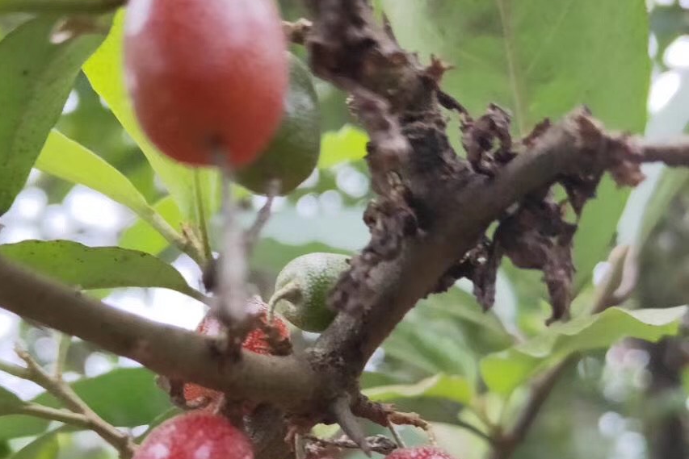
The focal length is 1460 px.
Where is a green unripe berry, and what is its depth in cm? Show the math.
Pixel: (287, 139)
Edges: (269, 192), (306, 65)
Apparent size = √((306 − 269)² + (192 − 65)²) = 132 px
Physical size ≈ 1.4 cm
Distance = focal length × physical size / apparent size = 1460 × 1.4 / 132 = 15.5 cm
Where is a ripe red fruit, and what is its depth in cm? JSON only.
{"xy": [205, 62], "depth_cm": 12.7}
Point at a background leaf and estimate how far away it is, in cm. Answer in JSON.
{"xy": [17, 106], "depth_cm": 16.5}
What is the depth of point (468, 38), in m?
0.22
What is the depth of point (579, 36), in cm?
22.0
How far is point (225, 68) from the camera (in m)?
0.13
